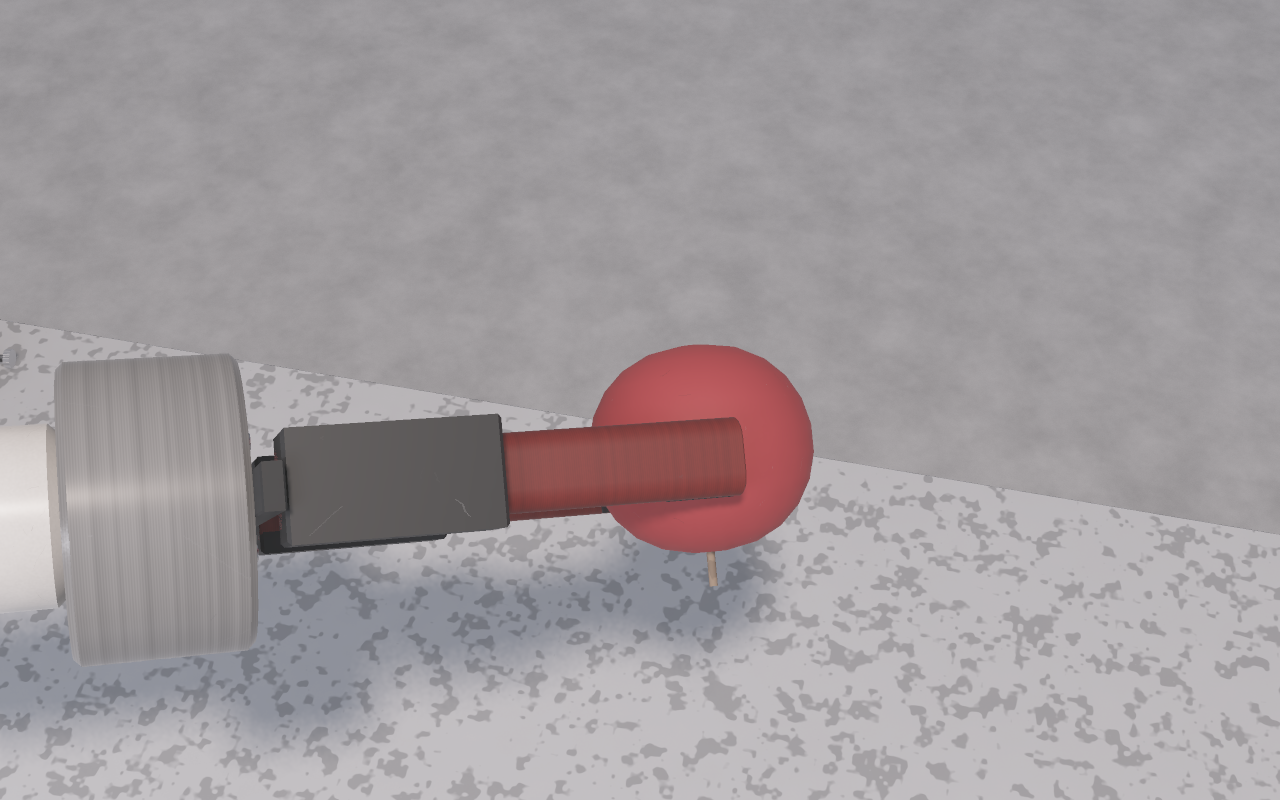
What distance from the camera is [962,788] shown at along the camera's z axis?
0.715m

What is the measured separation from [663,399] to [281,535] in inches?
4.51

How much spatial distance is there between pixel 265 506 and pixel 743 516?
5.57 inches

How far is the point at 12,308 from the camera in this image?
180.7 centimetres

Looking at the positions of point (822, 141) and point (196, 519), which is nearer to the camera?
point (196, 519)

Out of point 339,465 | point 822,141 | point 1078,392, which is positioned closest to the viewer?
point 339,465

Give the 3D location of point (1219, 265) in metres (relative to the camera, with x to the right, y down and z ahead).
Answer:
(0.616, -0.143, 1.840)

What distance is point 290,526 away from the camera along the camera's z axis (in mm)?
423

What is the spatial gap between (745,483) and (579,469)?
4.7 centimetres

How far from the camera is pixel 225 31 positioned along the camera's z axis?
212.8 cm

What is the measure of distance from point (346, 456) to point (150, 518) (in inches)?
2.03

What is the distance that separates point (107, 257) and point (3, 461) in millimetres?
1484

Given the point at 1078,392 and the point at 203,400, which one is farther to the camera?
the point at 1078,392

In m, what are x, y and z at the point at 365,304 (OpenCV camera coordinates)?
(-0.287, -0.100, 1.808)

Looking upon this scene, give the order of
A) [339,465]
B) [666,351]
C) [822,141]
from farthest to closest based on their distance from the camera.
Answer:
[822,141], [666,351], [339,465]

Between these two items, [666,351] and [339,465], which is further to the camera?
[666,351]

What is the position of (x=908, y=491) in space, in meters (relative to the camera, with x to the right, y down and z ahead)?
(0.127, 0.043, 0.821)

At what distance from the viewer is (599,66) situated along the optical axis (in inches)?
81.77

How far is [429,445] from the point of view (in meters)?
0.435

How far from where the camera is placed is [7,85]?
6.755ft

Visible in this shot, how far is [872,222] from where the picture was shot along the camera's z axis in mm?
1888

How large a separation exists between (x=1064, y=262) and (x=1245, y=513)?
0.359 meters

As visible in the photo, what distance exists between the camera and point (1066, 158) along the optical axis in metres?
1.958
